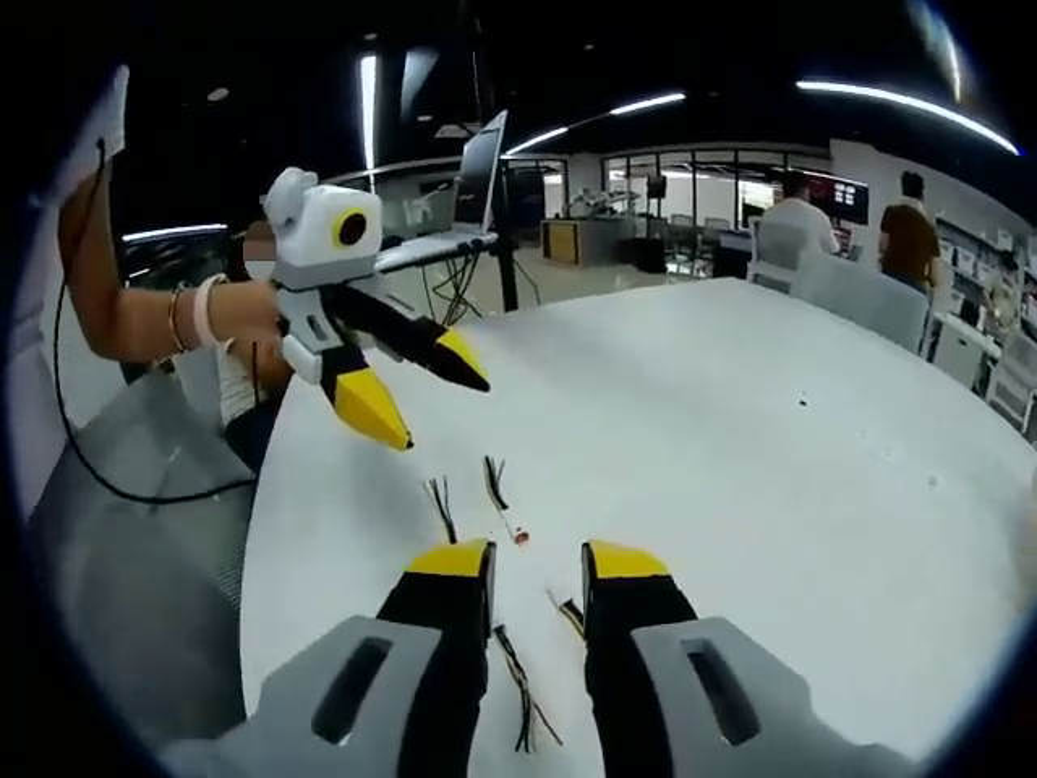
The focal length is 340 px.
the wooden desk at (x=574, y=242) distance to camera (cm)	426.0
